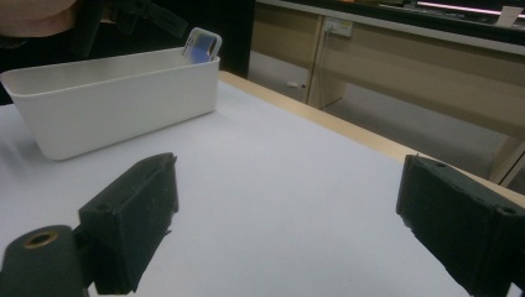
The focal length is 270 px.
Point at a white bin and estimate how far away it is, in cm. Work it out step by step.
Location: (93, 102)
Edges: (23, 116), (215, 91)
Span in pixels = sqrt((215 - 23)^2 + (116 - 91)^2) = 194 px
Physical span: about 25.7 cm
Depth = focal length * physical span / span in pixels = 270 * 25.7 / 194 = 35.8 cm
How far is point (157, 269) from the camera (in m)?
0.233
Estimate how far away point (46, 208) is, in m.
0.277
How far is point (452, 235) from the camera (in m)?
0.073
